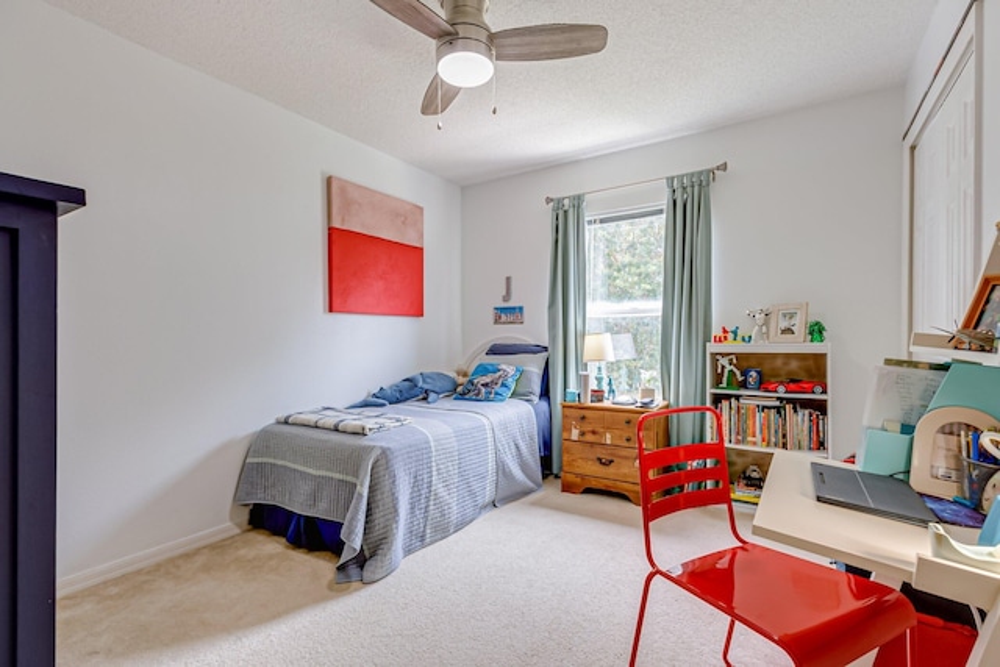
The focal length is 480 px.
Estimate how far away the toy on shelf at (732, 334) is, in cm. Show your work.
Edges: (712, 336), (751, 335)
Actual span ≈ 26.6 cm
Span in the image = sqrt((751 - 712)^2 + (336 - 335)^2) = 39 px
Distance = focal length * actual span / span in the image = 480 * 26.6 / 39 = 327.4 cm
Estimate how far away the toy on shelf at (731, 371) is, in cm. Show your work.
Edges: (729, 354), (729, 389)
Actual span ≈ 23.4 cm
Span in the image = 389 - 354 = 35 px
Distance = focal length * actual span / span in the image = 480 * 23.4 / 35 = 320.9 cm
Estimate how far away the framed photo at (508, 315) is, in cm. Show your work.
Edges: (493, 315), (524, 315)
Actual span ≈ 27.8 cm
Span in the image = 524 - 493 = 31 px
Distance = focal length * actual span / span in the image = 480 * 27.8 / 31 = 430.5 cm
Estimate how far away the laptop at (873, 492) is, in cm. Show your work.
Edges: (811, 478), (928, 507)
Actual span ≈ 30.2 cm
Span in the image = sqrt((928 - 811)^2 + (507 - 478)^2) = 121 px
Distance = focal length * actual span / span in the image = 480 * 30.2 / 121 = 119.8 cm
